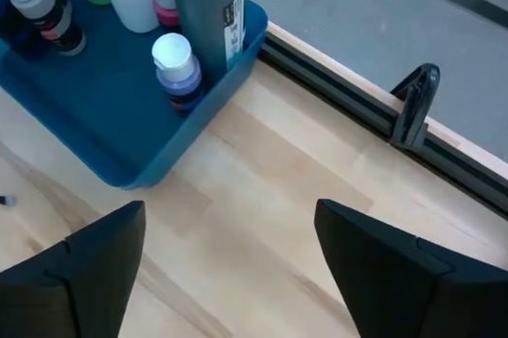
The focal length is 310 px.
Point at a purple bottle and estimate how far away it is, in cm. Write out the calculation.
Location: (179, 72)
Edge pixels: (161, 82), (199, 62)
Span in pixels = √((199 - 161)² + (82 - 62)²) = 43 px
True span ≈ 3.2 cm
Distance = focal length · true span / span in pixels = 310 · 3.2 / 43 = 23.1 cm
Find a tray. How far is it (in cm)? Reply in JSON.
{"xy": [91, 93], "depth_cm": 32.3}
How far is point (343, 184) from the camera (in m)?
0.277
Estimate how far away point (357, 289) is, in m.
0.083
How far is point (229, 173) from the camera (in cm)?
28.9
